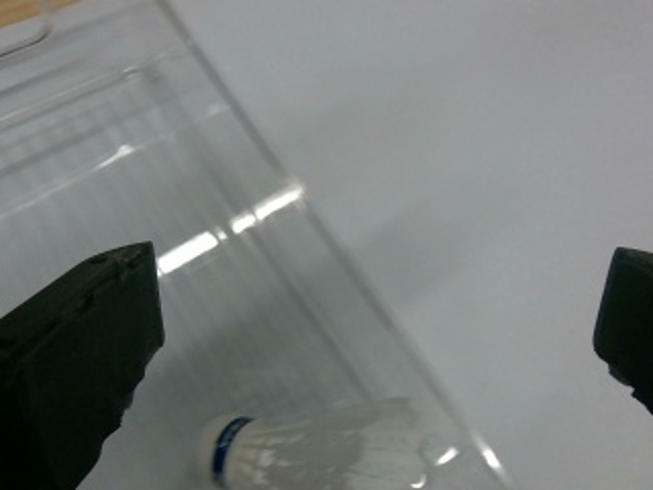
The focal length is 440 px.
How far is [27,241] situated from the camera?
19.8 centimetres

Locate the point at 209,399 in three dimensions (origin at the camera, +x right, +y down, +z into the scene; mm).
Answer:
(-50, 65, 189)

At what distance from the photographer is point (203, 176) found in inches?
8.60

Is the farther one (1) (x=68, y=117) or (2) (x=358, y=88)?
(2) (x=358, y=88)

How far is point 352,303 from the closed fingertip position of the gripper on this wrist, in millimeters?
98

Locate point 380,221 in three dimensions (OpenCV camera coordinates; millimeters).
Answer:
(28, -12, 224)

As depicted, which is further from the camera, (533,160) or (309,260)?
(533,160)

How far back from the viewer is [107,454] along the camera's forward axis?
0.178 metres

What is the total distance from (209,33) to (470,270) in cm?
18.9

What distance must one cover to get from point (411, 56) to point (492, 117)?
0.059 m

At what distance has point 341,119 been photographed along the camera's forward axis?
0.782ft

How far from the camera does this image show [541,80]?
0.873 ft

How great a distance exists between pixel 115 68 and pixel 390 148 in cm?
14.8

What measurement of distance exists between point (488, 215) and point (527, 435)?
109 millimetres

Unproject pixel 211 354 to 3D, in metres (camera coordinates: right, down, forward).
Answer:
(-0.050, 0.048, 0.194)

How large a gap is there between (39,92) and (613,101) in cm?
32.3

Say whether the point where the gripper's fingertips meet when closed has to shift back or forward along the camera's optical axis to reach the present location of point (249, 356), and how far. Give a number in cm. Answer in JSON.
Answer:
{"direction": "forward", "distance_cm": 8.3}

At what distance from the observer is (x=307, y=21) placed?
0.254 m

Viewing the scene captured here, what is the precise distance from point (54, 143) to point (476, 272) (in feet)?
0.706

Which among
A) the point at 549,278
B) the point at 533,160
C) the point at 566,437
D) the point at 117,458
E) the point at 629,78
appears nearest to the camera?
the point at 117,458

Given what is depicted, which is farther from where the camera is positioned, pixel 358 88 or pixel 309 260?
pixel 358 88

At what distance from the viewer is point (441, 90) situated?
0.831 feet

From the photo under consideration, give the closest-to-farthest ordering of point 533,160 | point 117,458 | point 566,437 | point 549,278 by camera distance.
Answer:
1. point 117,458
2. point 566,437
3. point 549,278
4. point 533,160

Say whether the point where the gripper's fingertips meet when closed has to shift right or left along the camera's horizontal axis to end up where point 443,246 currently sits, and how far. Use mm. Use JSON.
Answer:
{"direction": "right", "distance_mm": 48}

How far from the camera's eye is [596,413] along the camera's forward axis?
0.208 metres

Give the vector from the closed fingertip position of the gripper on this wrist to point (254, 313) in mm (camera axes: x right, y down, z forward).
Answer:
(-45, 23, 89)

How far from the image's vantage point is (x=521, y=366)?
0.691ft
